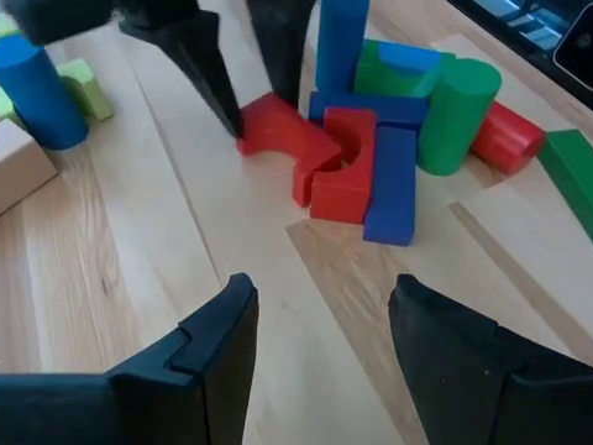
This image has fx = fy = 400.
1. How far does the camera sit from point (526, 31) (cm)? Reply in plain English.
From where the picture was taken, point (526, 31) is about 33 cm away.
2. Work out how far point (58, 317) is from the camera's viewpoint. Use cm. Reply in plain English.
Point (58, 317) appears at a camera distance of 19 cm.
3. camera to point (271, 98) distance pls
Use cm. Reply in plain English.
In camera coordinates, point (271, 98) has a depth of 23 cm.
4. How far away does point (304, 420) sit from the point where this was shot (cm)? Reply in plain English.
From where the picture was taken, point (304, 420) is about 17 cm away.
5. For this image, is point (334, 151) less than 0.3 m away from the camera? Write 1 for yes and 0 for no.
1
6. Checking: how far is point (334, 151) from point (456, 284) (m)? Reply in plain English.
The distance from point (334, 151) to point (456, 284) is 0.09 m.
